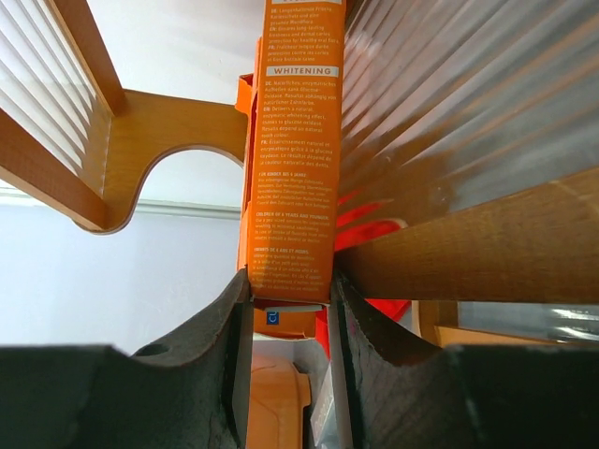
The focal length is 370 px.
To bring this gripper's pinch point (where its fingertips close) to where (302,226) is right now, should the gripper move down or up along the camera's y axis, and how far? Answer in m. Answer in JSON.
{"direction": "up", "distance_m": 0.020}

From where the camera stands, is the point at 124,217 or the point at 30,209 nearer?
the point at 124,217

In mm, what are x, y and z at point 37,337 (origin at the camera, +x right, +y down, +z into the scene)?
(-597, 257, 830)

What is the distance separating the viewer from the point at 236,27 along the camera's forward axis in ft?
0.972

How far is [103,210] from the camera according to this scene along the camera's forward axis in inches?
9.78

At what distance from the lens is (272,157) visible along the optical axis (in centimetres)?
12.9

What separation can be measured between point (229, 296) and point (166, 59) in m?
0.308

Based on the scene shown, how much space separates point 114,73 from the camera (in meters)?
0.244

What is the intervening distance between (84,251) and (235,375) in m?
0.943

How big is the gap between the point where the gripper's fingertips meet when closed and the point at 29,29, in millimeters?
149

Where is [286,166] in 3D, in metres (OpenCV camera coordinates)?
(-0.004, -0.021, 0.128)

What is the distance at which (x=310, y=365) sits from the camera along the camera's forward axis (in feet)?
2.427

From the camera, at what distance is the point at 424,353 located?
0.067 m

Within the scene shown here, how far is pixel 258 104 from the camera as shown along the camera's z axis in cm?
13.2

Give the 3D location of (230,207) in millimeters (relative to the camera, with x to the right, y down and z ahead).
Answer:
(-176, -48, 959)

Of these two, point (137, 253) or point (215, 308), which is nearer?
point (215, 308)

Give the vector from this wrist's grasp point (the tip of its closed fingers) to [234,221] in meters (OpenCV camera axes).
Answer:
(-0.167, -0.032, 0.830)

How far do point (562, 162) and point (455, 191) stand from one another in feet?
0.293

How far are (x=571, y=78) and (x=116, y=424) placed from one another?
269 mm

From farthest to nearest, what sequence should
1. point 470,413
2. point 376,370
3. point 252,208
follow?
point 252,208, point 376,370, point 470,413

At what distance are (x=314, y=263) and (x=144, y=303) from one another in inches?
34.65

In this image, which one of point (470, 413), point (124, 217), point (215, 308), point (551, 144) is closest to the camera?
point (470, 413)

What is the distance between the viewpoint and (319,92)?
5.16 inches

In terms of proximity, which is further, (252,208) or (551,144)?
(551,144)

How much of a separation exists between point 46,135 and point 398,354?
17.4cm

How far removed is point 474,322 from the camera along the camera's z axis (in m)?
0.283

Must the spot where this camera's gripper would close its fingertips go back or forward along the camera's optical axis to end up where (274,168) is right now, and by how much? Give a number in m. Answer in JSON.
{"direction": "back", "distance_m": 0.021}
